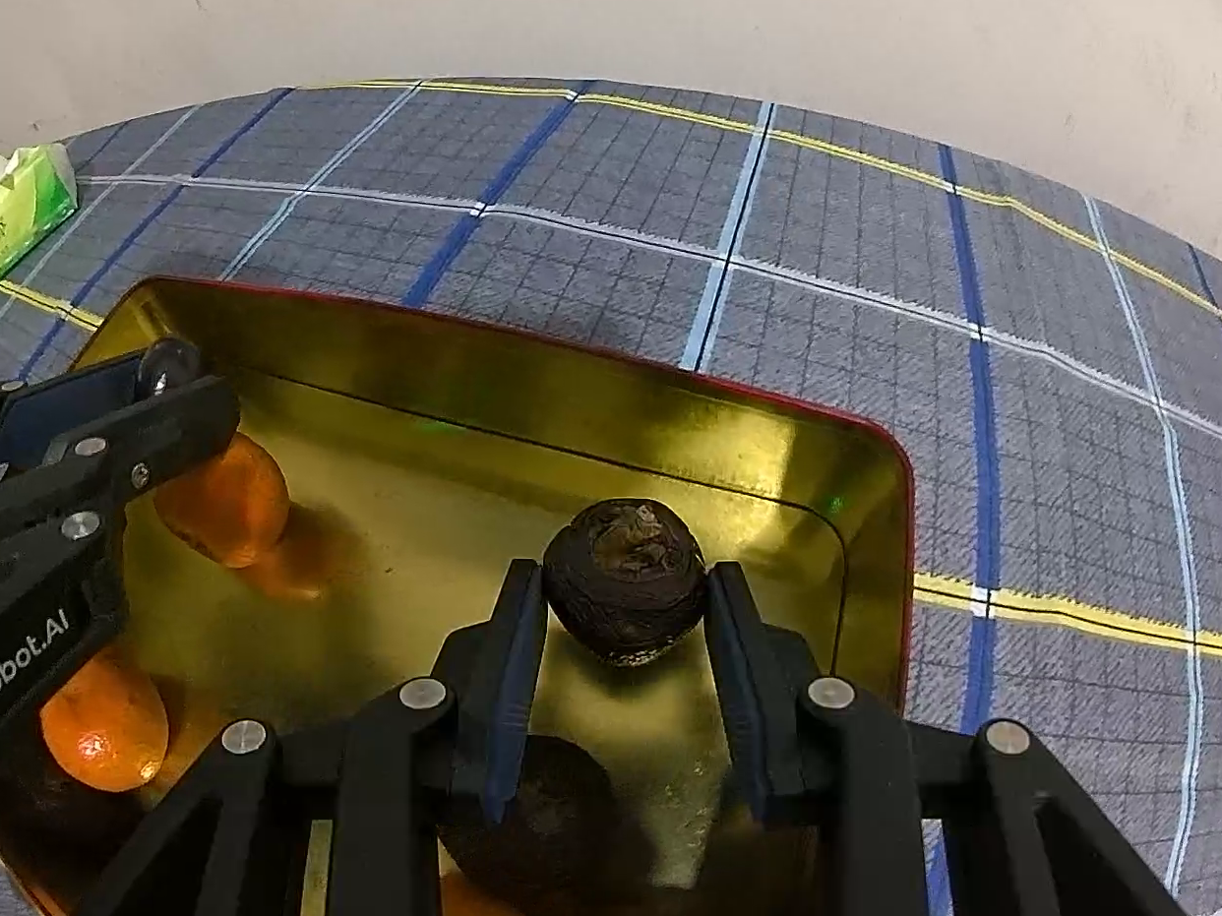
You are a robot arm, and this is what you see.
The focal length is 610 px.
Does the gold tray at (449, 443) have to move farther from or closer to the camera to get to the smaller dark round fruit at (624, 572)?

closer

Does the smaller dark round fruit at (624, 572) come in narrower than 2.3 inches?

yes

